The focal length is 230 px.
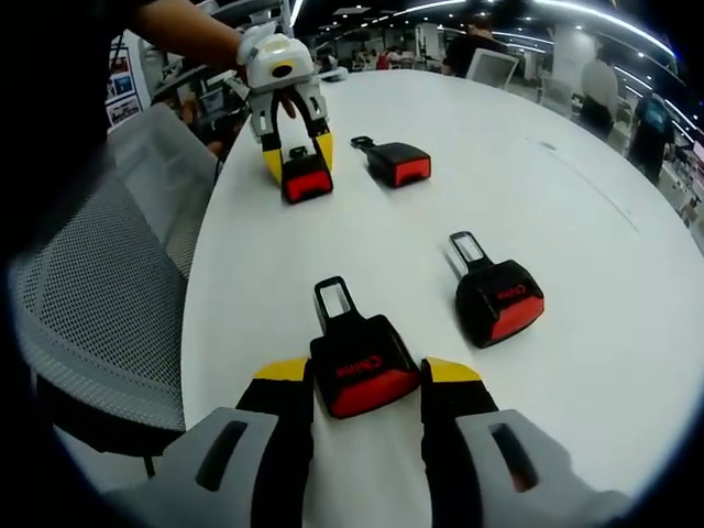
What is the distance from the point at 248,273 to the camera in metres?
0.180

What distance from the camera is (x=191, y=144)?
295 millimetres

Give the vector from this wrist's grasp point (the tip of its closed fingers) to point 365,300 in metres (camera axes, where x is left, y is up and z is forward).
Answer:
(0.000, 0.035, 0.028)

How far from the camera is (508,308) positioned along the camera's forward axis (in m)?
0.107

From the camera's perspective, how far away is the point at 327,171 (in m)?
0.225

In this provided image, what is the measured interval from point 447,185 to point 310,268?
0.170 m

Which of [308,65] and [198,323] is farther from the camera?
[308,65]

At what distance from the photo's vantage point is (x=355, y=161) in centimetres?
28.8

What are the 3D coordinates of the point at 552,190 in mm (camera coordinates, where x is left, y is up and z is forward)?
(-258, 94, 222)

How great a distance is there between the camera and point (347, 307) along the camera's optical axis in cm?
15.2

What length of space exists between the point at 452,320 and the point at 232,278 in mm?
174

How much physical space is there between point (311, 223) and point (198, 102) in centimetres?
230.2

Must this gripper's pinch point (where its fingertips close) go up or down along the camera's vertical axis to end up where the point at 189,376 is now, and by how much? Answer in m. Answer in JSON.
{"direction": "down", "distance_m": 0.023}

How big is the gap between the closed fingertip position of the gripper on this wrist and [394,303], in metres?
0.046

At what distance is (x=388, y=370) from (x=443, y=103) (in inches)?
25.18

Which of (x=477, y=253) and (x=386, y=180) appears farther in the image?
(x=386, y=180)

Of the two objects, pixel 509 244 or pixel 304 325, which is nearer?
pixel 304 325

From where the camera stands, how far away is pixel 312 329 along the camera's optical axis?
14.3cm

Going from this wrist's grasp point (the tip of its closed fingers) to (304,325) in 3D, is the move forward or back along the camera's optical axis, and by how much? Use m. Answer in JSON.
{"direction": "forward", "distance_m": 0.021}

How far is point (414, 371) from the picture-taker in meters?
0.105

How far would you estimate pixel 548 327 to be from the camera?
0.120 meters

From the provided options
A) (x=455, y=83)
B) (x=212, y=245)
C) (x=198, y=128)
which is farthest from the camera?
(x=198, y=128)

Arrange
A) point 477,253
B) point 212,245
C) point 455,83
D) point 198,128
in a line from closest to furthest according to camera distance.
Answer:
1. point 477,253
2. point 212,245
3. point 455,83
4. point 198,128

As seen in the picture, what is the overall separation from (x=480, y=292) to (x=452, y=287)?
1.38 inches

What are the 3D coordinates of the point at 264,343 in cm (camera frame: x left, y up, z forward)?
(6.3, -5.5, 13.9)

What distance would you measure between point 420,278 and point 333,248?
0.242 feet

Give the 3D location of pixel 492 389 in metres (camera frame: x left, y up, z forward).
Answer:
(-0.077, -0.075, 0.104)
